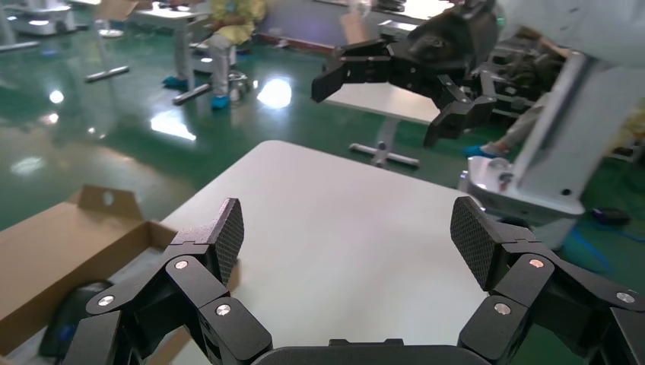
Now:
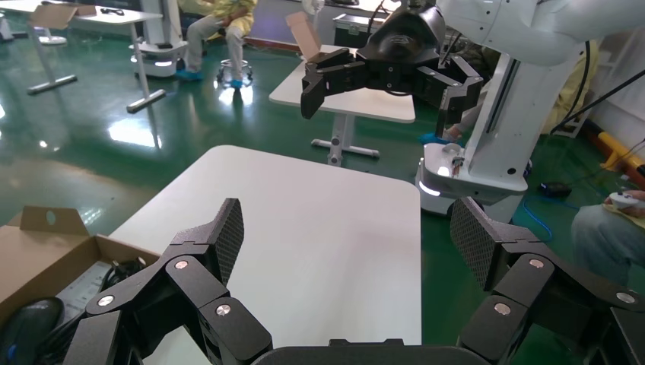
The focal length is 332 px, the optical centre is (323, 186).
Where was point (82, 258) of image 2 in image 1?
[134, 244]
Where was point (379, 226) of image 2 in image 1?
[437, 238]
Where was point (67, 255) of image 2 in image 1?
[121, 238]
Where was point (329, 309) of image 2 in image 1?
[386, 324]
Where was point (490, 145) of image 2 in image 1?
[543, 162]
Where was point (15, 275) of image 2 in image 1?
[72, 254]
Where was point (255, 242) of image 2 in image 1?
[305, 244]
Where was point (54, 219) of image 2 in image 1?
[111, 200]
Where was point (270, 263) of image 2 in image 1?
[322, 267]
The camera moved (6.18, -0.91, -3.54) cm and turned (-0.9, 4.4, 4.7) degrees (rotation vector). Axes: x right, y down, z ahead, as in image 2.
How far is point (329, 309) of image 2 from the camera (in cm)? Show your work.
Same point in image 1: (386, 324)
Lens distortion: small
With the camera's turn undone = (386, 324) rotated by (0.9, -4.4, -4.7) degrees = (370, 312)
Parallax in x = 370 − 329 = 41 px
Pixels from centre = 370 − 323 = 47 px
Depth = (focal length × move right − pixels from centre × move ahead) ÷ parallax = (332 × 6.18 − 47 × (-3.54)) ÷ 41 = (2051.76 − (-166.38)) ÷ 41 = 2218.14 ÷ 41 = 54.1 cm
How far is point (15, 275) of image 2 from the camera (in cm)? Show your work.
Same point in image 1: (72, 254)
Lens distortion: small
With the camera's turn undone = (72, 254) rotated by (0.9, -4.4, -4.7) degrees = (37, 275)
Parallax in x = 37 − 15 = 22 px
Pixels from centre = 37 − 323 = -286 px
Depth = (focal length × move right − pixels from centre × move ahead) ÷ parallax = (332 × 6.18 − (-286) × (-3.54)) ÷ 22 = (2051.76 − 1012.44) ÷ 22 = 1039.32 ÷ 22 = 47.2 cm
